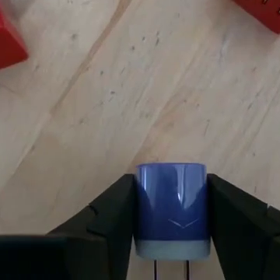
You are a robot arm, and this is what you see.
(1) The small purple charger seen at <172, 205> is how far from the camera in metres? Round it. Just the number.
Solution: 0.09
